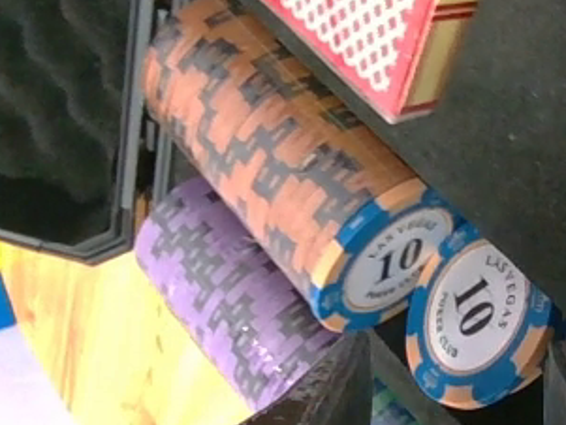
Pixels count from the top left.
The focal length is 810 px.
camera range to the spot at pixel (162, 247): 217 mm.
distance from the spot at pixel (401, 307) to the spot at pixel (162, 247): 73 mm.
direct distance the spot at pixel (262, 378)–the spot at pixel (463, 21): 99 mm.
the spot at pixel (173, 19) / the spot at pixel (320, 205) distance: 59 mm.
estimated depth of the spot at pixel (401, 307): 169 mm.
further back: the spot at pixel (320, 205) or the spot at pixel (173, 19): The spot at pixel (173, 19).
